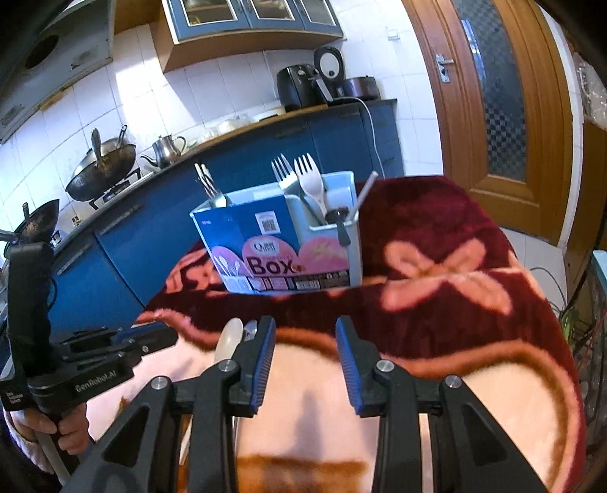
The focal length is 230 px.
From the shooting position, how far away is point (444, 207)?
318 millimetres

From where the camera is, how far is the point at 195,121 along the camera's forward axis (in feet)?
3.070

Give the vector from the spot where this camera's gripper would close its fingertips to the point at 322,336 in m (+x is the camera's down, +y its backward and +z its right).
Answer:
(0.032, -0.079, 0.016)

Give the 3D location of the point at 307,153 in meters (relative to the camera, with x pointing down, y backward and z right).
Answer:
(-0.440, -0.857, 0.015)

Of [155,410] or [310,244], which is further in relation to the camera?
[310,244]

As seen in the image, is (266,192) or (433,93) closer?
(266,192)

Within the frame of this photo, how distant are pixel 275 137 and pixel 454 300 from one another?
774 millimetres

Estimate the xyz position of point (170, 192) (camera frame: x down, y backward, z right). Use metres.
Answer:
(-0.205, -0.574, -0.387)

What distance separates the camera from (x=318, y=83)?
35.34 inches

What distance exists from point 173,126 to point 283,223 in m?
1.106

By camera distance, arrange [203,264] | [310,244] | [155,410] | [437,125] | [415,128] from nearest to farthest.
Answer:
[155,410]
[310,244]
[203,264]
[437,125]
[415,128]

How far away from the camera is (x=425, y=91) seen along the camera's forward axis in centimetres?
93.7

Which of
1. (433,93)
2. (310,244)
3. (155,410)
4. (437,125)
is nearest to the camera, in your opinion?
(155,410)

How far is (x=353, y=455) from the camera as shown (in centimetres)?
11.4

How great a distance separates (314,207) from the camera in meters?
0.269

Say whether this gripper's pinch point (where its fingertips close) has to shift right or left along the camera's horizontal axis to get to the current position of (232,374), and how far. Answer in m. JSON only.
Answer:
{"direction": "left", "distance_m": 0.027}

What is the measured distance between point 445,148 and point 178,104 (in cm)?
149.2

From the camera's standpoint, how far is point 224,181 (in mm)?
677

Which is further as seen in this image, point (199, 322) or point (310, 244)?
point (199, 322)

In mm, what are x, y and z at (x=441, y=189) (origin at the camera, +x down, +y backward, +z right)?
(-139, -369, 260)

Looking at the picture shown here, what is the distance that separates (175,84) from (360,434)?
4.598 feet

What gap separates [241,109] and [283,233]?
48.36 inches

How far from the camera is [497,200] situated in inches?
38.36

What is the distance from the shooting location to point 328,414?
14.7cm

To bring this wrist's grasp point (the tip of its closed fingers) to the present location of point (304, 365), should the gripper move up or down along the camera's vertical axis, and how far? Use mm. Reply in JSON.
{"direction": "down", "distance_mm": 52}

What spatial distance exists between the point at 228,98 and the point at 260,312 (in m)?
1.265

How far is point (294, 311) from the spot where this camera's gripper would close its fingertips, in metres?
0.119
